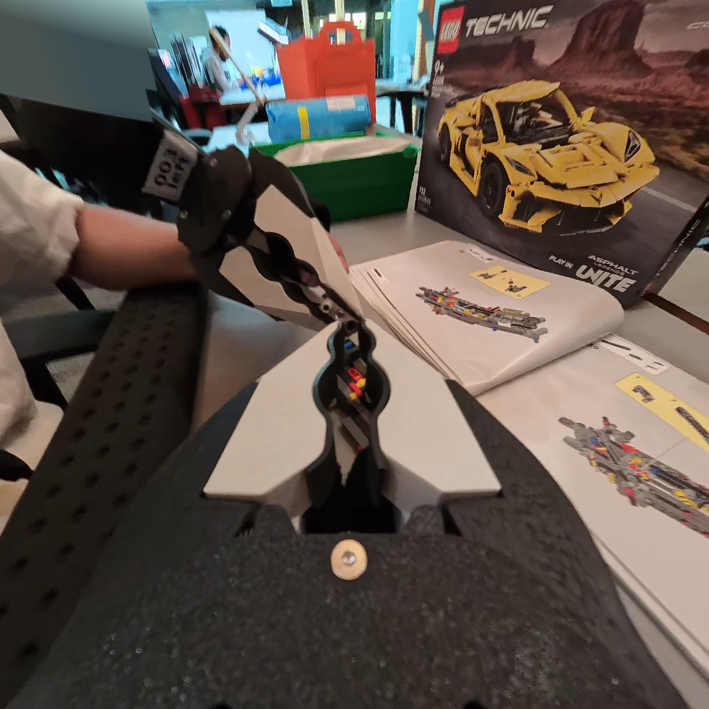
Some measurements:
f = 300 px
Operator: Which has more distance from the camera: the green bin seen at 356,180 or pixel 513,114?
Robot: the green bin seen at 356,180
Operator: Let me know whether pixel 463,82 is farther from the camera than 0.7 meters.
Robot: no
